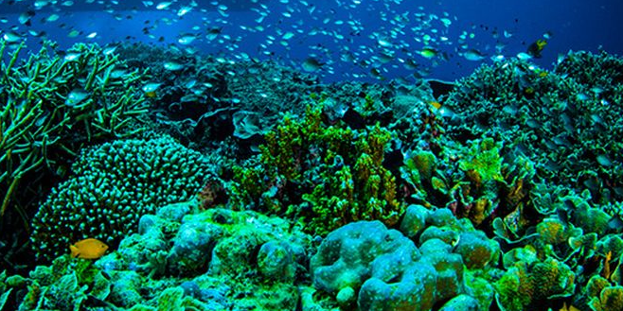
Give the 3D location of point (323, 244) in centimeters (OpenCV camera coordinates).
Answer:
(9, 68, 309)

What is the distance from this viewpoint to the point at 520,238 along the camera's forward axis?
13.4ft

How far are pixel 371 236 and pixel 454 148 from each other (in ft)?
11.7

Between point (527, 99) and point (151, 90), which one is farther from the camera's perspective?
point (527, 99)

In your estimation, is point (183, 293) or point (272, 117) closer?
point (183, 293)

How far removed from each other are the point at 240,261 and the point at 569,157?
7514 mm

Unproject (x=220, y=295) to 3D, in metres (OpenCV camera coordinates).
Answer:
(-0.63, 0.97, 2.77)

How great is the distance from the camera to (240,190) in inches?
172

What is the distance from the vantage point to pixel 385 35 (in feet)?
51.4

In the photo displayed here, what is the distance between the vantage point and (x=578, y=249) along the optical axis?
12.4 ft

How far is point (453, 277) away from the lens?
2.69 m

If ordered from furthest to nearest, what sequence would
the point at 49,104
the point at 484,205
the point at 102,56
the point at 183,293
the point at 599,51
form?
1. the point at 599,51
2. the point at 102,56
3. the point at 49,104
4. the point at 484,205
5. the point at 183,293

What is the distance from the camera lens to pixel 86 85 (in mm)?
5724

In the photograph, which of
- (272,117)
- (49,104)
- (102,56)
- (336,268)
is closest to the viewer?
(336,268)

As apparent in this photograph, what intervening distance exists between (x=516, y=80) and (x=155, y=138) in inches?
331

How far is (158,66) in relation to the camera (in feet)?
38.8

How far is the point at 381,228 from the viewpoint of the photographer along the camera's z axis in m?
2.99

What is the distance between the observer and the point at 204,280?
9.42 feet

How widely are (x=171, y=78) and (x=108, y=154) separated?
627 cm

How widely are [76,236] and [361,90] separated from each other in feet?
23.7

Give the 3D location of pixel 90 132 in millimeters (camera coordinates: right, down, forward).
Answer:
(-3158, -324, 5666)

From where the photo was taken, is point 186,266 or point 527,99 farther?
point 527,99

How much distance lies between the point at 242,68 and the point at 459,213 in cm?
1042
